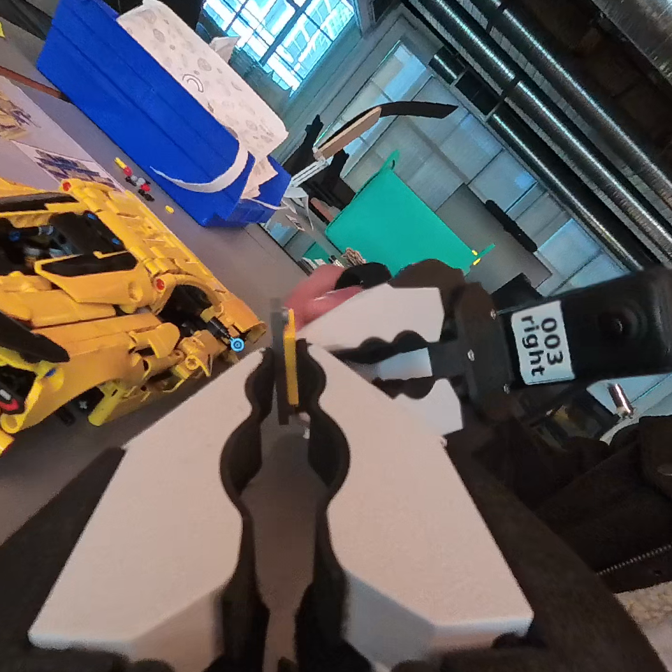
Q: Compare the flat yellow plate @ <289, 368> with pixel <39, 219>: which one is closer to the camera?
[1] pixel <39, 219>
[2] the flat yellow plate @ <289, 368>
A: [2] the flat yellow plate @ <289, 368>
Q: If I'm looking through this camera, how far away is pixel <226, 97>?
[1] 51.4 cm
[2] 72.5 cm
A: [2] 72.5 cm
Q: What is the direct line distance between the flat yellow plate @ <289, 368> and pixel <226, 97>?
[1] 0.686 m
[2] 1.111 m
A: [1] 0.686 m
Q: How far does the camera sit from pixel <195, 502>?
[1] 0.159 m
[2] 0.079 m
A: [2] 0.079 m
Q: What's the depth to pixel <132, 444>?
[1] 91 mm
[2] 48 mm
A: [1] 91 mm
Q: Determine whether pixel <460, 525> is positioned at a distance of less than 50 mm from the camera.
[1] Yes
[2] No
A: [2] No
